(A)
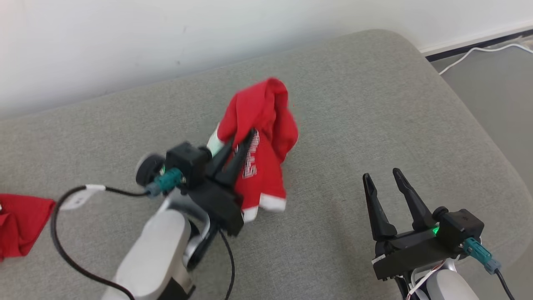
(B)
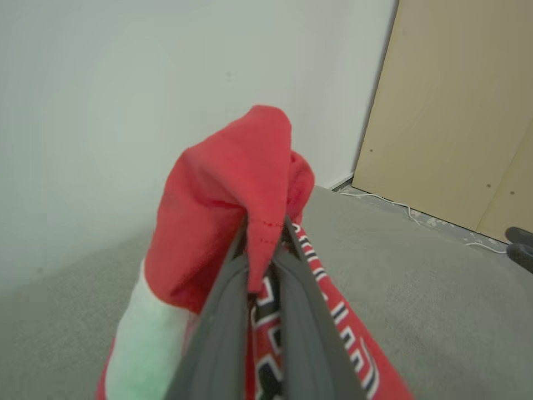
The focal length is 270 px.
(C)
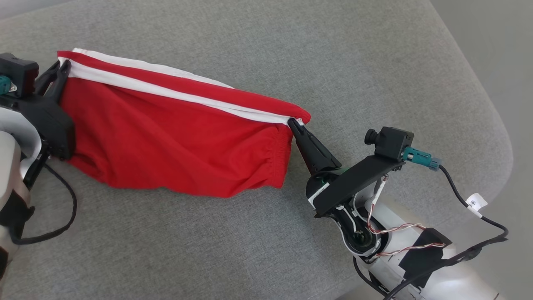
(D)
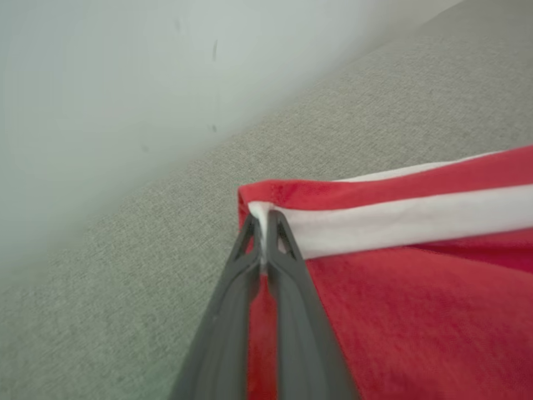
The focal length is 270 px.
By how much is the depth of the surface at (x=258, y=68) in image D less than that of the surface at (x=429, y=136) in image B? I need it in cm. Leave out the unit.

76.9

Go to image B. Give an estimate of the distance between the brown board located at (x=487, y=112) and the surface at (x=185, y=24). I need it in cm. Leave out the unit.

102.4

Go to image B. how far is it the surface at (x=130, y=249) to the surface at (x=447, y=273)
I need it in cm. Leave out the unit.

43.8

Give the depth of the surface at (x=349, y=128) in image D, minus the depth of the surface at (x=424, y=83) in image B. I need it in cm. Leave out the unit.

-82.7

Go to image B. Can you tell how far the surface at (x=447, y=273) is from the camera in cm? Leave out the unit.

39.6

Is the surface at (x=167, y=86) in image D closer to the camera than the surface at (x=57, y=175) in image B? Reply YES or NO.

YES.

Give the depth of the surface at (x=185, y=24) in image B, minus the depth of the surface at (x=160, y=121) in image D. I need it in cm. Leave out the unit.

18.2

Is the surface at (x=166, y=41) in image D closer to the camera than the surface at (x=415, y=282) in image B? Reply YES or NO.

YES.

